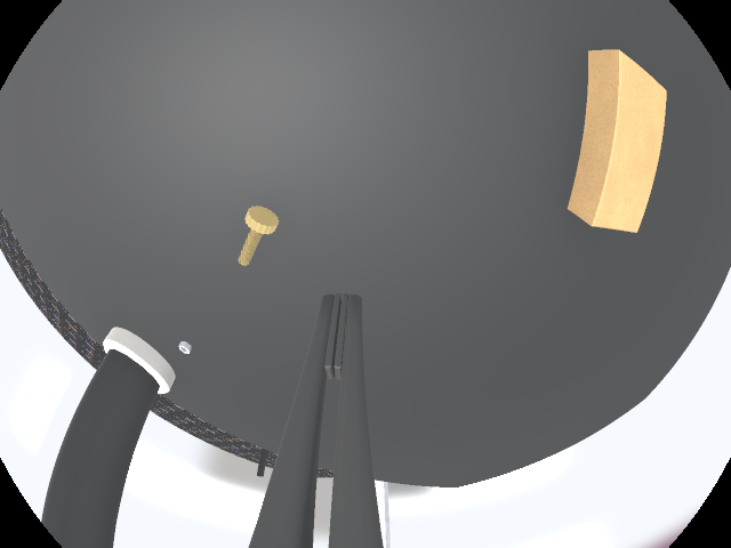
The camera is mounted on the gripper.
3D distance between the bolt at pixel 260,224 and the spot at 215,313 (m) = 0.087
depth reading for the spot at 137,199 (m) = 0.095
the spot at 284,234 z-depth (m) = 0.112
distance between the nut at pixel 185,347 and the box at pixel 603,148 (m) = 0.287
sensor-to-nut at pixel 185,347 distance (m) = 0.160
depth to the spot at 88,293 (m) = 0.137
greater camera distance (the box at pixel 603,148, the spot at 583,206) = spot at 583,206
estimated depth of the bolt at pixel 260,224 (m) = 0.093
